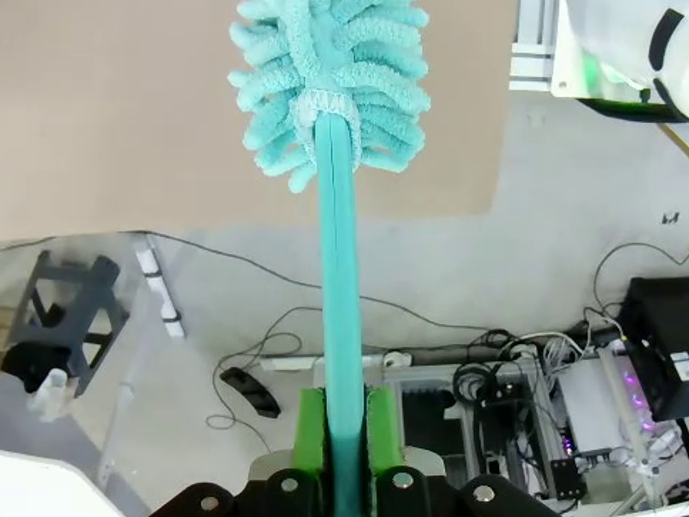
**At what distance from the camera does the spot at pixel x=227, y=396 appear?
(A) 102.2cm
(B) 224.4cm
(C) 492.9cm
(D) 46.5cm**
B

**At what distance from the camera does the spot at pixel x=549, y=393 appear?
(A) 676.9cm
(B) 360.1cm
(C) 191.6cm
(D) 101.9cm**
C

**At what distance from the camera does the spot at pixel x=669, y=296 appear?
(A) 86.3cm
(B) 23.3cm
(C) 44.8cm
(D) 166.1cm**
D

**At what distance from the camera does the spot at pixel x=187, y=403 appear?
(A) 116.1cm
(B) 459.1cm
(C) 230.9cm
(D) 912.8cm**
C

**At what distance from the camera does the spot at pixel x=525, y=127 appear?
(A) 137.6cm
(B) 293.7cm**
A

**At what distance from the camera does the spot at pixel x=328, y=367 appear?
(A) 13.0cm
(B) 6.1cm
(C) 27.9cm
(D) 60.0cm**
A

